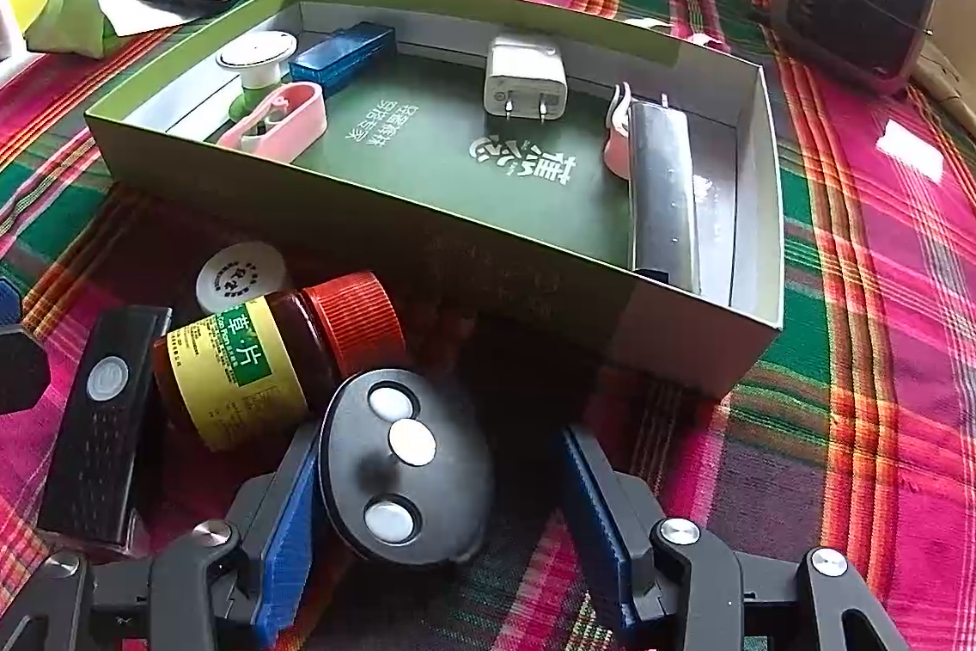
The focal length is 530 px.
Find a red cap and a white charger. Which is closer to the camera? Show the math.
Red cap: at (356, 322), depth ≈ 11.7 cm
White charger: at (525, 78), depth ≈ 19.3 cm
Comparison: 11.7 < 19.3
Answer: red cap
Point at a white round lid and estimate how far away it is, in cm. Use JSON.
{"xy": [241, 276], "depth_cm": 13.7}
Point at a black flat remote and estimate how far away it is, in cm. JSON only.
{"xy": [100, 426], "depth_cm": 10.5}
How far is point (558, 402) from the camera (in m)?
0.133
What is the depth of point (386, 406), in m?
0.110
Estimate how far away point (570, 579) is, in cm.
10.6
